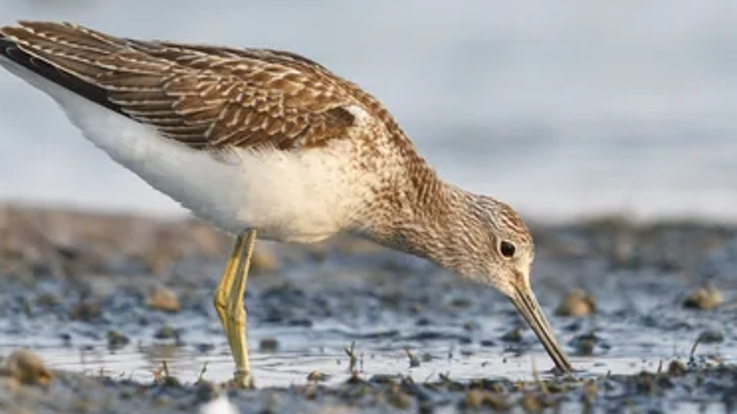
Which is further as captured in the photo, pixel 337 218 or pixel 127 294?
pixel 127 294

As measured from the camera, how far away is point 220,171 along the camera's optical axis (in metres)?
9.54

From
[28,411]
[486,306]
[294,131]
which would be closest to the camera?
[28,411]

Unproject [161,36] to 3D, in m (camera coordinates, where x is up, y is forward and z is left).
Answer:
(1.84, 22.02, 2.24)

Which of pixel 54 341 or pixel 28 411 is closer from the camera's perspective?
pixel 28 411

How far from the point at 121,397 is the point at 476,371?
2.00m

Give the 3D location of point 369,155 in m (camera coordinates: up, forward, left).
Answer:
(0.25, 9.80, 0.00)

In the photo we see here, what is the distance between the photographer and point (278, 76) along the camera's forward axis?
9762 mm

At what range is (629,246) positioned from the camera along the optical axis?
44.1 ft

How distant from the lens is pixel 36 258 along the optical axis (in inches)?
503

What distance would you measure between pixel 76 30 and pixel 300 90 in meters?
1.27

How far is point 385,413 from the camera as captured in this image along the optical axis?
817cm

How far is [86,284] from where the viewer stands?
39.8 feet

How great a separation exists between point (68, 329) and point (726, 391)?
3801mm

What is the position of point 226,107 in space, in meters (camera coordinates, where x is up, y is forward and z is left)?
(0.47, 9.63, 0.67)

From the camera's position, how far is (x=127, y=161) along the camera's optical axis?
32.2ft

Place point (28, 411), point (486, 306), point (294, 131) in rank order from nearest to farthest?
point (28, 411) < point (294, 131) < point (486, 306)

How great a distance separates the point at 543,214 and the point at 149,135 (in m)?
5.73

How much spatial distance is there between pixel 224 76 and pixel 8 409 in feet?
8.25

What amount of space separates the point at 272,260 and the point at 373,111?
317 cm

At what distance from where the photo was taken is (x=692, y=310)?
11141 mm

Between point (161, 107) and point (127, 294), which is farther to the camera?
point (127, 294)

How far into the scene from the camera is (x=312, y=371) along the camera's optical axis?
9438 mm
